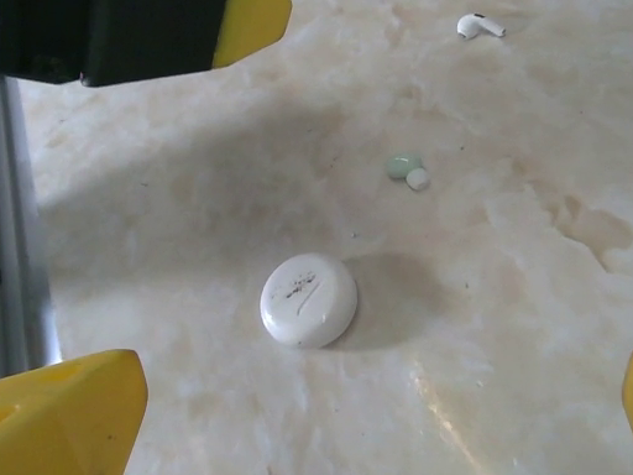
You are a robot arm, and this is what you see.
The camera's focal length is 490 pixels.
* **true width of the white case:** 4.9 centimetres
* **foreground pick, the pale green earbud at (406, 171) vs the white earbud at (482, 26):** the pale green earbud
* **farther from camera (the desk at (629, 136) vs the white case):** the desk
